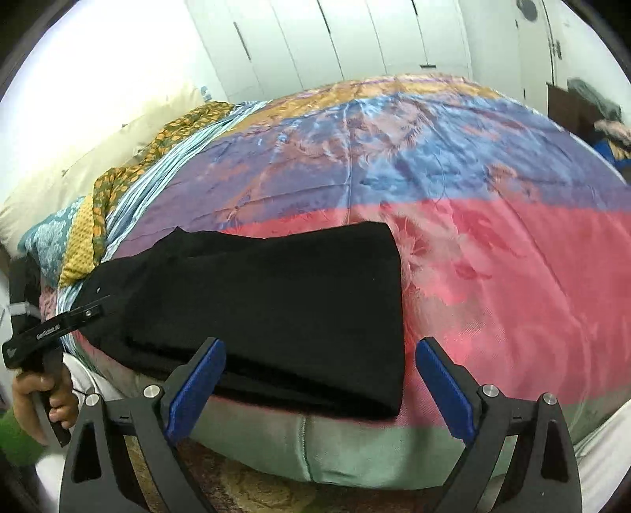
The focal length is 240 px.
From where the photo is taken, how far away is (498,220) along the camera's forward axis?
0.203m

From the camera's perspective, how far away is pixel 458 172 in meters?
0.280

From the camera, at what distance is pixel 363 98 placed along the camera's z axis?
0.693 meters

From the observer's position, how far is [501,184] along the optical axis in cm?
23.9

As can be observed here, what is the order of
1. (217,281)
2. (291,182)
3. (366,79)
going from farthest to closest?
(366,79) > (291,182) > (217,281)

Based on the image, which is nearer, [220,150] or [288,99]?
[220,150]

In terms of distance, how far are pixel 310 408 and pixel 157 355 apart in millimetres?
158

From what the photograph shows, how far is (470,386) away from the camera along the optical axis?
6.8 cm

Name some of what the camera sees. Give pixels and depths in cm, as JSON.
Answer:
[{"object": "satin patchwork bedspread", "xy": [493, 256], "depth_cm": 17.3}]

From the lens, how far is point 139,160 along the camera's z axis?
36.28 inches

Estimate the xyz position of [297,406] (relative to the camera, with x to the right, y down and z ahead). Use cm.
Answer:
(-1.3, 8.5, 13.5)

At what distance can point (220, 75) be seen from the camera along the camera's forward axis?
1.679 m

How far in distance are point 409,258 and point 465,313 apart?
2.91 inches

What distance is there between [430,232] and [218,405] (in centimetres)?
24.4

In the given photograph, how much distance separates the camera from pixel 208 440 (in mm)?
153

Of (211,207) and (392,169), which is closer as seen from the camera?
(392,169)

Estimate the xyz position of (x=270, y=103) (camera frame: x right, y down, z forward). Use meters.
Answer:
(-0.299, -1.035, 1.219)

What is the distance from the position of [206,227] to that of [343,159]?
0.877ft
